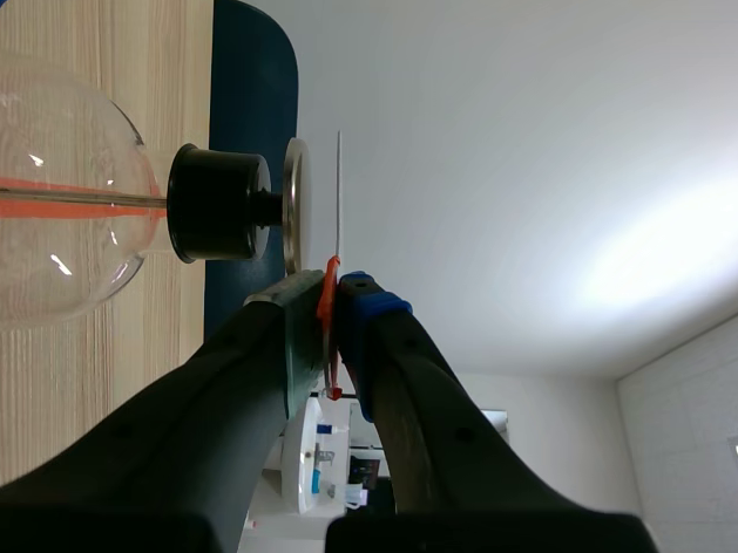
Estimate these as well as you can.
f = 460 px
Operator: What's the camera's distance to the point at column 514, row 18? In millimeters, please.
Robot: Depth: 859mm.
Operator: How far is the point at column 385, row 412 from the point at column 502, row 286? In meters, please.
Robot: Around 1.680m.
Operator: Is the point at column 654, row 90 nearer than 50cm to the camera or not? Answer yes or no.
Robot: no
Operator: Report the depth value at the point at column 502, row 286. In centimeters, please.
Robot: Somewhere near 169.8cm.
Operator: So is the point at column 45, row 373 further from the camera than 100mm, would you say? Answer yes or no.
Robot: yes
